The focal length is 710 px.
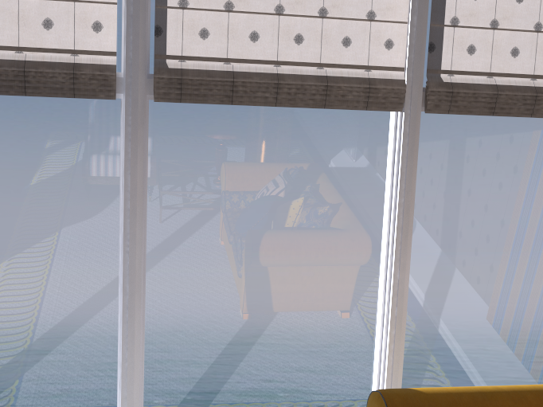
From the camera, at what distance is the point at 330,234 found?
87.4 ft

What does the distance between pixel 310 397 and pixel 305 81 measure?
78.0 ft

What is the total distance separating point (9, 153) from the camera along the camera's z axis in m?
24.0

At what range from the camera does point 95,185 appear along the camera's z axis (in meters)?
24.7

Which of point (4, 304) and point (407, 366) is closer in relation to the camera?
point (4, 304)

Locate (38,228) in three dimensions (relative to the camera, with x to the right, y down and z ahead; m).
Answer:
(-7.87, 0.83, 23.81)

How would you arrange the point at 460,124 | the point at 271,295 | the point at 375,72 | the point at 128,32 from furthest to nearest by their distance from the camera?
the point at 460,124, the point at 271,295, the point at 375,72, the point at 128,32

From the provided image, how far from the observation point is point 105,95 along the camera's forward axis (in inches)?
142

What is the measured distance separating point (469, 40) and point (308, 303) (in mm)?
22739

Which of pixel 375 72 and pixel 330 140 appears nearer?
pixel 375 72

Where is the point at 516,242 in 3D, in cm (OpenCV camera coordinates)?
(941, 150, 2719)

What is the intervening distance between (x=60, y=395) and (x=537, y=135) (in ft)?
66.2

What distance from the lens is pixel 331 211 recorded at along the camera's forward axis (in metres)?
26.8

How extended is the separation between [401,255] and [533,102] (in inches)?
44.9

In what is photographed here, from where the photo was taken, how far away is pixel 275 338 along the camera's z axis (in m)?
25.9

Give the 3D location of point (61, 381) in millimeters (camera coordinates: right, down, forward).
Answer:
(-7083, 6023, 23762)

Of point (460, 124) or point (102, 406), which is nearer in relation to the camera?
point (102, 406)

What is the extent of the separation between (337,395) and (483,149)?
1100 cm

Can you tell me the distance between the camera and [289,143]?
88.3 ft

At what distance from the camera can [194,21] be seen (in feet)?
11.9

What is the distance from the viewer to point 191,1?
3.62m

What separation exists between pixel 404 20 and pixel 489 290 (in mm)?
24728

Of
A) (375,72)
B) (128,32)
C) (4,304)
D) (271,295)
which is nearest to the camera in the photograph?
(128,32)
